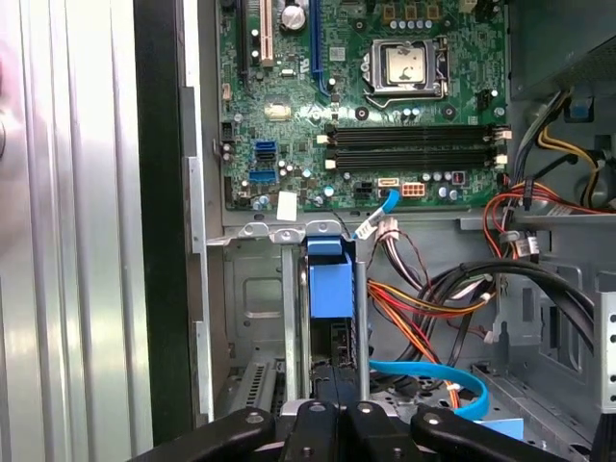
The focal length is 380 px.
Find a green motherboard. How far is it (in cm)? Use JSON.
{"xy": [360, 98], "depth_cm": 32.7}
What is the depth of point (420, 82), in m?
0.322
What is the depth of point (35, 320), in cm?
34.8
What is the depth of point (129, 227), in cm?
34.6
